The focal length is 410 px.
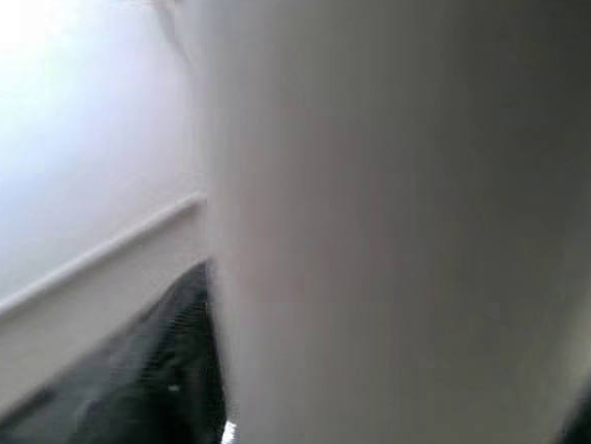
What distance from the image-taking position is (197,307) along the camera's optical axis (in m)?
0.08

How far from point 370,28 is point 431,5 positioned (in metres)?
0.01

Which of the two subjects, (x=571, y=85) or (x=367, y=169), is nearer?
(x=571, y=85)

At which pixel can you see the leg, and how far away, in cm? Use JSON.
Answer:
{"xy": [386, 223], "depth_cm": 10.5}

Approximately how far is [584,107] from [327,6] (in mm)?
51

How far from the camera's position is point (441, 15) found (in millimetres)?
70

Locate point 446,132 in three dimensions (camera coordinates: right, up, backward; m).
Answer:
(0.036, 0.021, -0.097)

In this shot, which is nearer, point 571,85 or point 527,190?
point 571,85

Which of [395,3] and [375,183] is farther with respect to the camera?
[375,183]

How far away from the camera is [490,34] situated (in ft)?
0.20

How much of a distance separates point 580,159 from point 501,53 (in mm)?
31

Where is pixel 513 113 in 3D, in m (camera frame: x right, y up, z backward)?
(0.050, 0.025, -0.093)

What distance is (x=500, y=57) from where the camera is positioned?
0.228 feet

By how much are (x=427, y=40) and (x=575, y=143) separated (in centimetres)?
3.6

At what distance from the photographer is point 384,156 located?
0.10 meters

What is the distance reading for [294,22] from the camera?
0.08m

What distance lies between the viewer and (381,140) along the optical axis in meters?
0.10

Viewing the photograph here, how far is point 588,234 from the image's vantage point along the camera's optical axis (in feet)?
0.27
